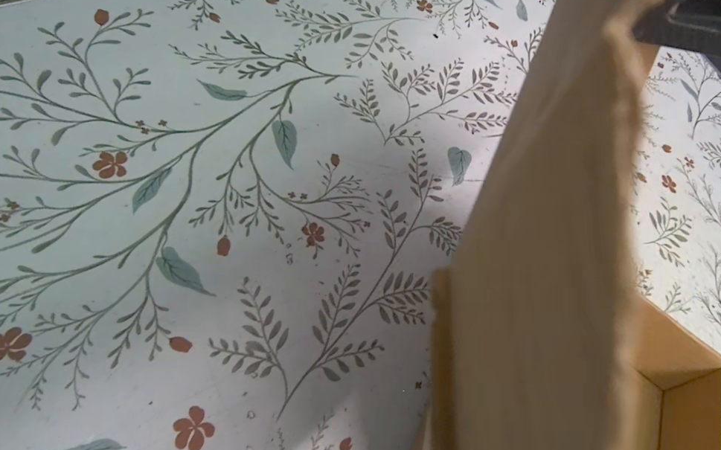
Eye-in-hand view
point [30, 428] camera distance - 8.9 in
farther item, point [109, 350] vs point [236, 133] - point [236, 133]
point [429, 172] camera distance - 13.2 in
